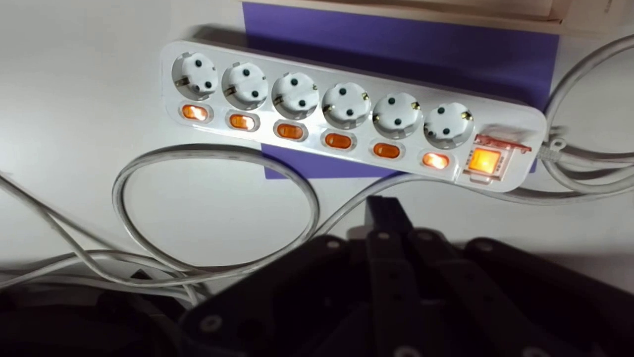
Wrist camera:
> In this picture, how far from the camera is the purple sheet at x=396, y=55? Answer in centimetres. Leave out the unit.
31.1
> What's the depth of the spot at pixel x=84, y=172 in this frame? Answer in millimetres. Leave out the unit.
389
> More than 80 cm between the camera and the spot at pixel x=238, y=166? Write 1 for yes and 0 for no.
0
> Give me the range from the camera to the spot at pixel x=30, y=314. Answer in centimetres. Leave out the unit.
44.2
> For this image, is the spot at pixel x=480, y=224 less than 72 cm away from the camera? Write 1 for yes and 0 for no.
1
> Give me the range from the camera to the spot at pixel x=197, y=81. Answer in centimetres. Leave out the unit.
31.7
